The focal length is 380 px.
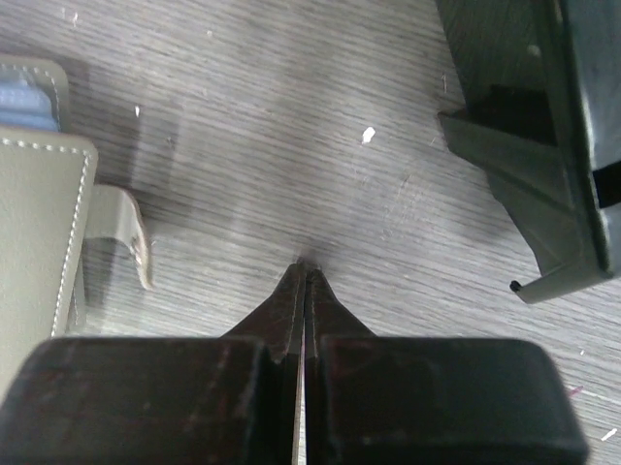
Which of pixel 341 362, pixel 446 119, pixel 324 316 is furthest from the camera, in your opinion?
pixel 446 119

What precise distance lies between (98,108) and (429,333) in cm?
15.4

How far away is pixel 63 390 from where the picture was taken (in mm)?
32

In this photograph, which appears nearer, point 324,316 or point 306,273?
point 324,316

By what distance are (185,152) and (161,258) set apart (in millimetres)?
44

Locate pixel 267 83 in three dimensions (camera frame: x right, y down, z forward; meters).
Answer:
(-0.015, -0.049, 0.126)

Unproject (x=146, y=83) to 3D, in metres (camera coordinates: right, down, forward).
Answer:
(-0.056, -0.050, 0.127)

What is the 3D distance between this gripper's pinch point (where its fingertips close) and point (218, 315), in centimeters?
4.2

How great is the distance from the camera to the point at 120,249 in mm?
150

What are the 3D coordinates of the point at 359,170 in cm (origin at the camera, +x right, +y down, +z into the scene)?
(1.7, -2.2, 13.6)

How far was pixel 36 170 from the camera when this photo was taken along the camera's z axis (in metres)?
0.104

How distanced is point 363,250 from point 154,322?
0.308ft

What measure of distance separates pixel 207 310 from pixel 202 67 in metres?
0.094

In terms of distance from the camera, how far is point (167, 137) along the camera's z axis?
5.24 inches

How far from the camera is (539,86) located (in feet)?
0.219

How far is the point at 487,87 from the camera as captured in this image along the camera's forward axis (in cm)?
9.9

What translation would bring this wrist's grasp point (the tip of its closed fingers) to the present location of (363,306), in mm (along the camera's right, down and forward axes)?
(24, 13, 7)

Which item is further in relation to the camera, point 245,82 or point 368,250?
point 368,250

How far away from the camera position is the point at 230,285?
0.506ft

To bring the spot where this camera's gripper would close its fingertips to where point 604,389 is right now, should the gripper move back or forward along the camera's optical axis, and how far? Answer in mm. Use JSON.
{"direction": "forward", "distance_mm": 20}

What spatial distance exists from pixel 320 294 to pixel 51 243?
82mm

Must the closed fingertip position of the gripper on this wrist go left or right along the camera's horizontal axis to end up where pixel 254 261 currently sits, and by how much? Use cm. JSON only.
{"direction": "left", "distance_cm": 2.0}

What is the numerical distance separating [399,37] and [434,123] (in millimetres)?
30

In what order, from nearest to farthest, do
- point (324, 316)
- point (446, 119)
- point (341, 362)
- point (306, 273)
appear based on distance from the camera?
point (341, 362), point (324, 316), point (446, 119), point (306, 273)

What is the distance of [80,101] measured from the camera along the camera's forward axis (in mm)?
129

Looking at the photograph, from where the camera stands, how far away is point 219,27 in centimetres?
12.0

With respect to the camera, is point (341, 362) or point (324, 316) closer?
point (341, 362)
